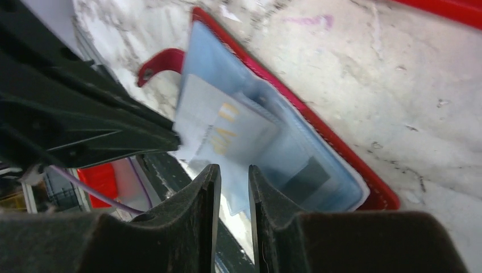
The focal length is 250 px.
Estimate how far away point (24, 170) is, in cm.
15.6
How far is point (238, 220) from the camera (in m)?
0.211
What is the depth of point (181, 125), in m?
0.156
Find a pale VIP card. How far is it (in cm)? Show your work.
Position in the image: (221, 129)
Endpoints: (177, 111), (252, 156)
Span in the image = √((252 − 177)² + (156 − 111)²) = 87 px
Physical span ≈ 5.3 cm
Depth = focal length × physical span ÷ span in the image = 250 × 5.3 ÷ 87 = 15.2 cm
